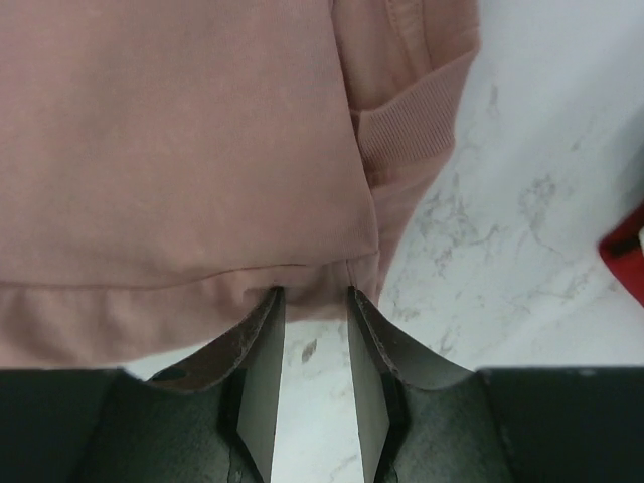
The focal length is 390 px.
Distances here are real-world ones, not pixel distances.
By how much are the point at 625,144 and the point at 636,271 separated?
6.2 centimetres

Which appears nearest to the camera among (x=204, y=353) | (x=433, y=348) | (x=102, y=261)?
(x=204, y=353)

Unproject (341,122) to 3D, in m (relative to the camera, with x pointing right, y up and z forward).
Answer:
(0.007, 0.040, 0.132)

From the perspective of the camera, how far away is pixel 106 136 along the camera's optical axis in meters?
0.120

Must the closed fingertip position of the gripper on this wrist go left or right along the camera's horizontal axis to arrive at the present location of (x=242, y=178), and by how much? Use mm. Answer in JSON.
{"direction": "left", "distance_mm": 25}

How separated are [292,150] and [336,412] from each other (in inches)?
5.50

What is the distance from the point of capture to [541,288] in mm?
200

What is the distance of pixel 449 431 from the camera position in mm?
45

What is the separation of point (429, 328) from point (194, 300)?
0.112 metres

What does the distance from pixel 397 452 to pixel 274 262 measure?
0.310 ft

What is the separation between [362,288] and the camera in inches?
6.31

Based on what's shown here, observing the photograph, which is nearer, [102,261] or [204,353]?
[204,353]

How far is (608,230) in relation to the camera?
19.2 cm

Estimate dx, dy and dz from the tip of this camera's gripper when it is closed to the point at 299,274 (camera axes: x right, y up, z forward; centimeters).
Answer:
(-0.6, 0.9, 0.2)

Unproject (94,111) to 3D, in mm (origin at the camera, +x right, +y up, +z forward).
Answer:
(-68, 39, 116)

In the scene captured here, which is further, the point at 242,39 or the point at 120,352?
the point at 120,352

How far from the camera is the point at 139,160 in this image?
126 millimetres

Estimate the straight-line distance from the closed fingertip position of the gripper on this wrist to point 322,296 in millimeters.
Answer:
9

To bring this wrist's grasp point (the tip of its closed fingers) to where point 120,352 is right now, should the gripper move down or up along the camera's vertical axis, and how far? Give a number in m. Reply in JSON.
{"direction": "down", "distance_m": 0.022}

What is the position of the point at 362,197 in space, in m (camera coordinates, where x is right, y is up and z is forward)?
(0.015, 0.016, 0.140)

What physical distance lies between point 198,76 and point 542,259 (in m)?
0.172

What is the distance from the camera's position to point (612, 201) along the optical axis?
0.184 meters

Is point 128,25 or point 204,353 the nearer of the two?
point 204,353

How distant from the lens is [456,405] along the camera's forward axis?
0.042 m

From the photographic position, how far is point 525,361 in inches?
8.88

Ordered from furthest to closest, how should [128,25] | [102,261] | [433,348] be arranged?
[433,348]
[102,261]
[128,25]

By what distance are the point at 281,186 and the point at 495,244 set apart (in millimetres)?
104
